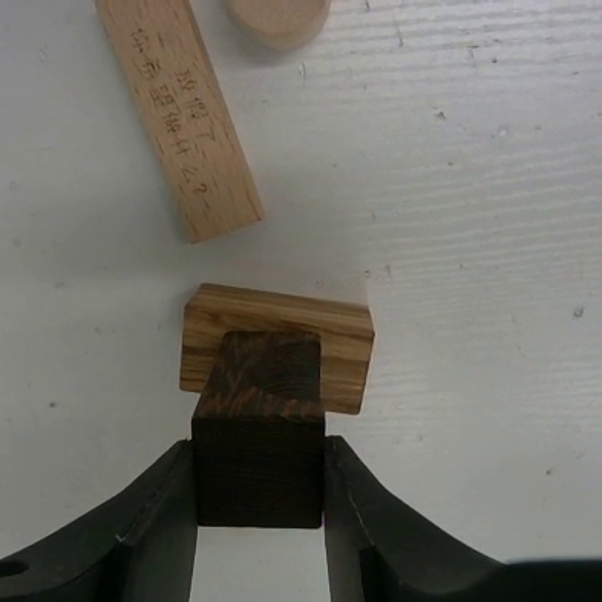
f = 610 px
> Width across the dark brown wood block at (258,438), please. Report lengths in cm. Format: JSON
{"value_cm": 3.0}
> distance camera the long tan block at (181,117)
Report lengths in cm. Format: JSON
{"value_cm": 18.0}
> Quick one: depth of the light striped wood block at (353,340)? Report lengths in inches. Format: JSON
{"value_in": 7.3}
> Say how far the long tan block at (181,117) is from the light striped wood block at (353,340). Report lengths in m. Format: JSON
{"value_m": 0.085}
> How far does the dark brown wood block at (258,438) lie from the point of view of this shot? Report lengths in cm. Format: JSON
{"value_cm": 13.7}
